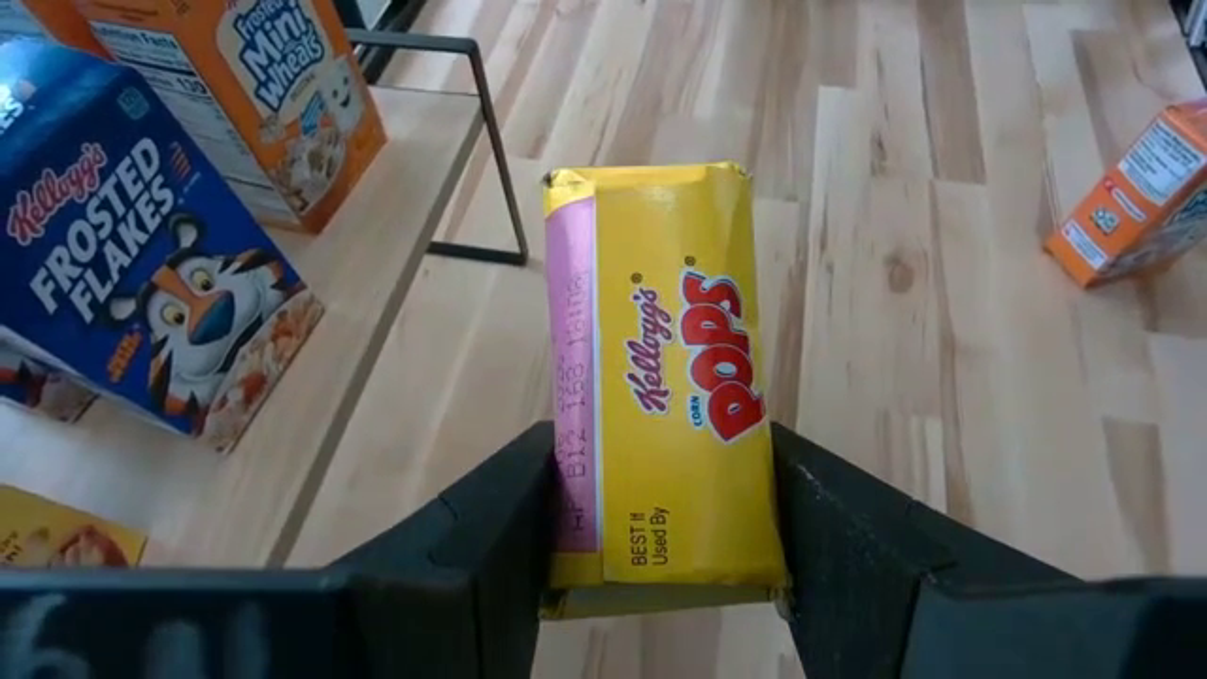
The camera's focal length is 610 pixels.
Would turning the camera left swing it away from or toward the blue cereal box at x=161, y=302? toward
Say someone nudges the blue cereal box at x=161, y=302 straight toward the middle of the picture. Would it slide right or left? right
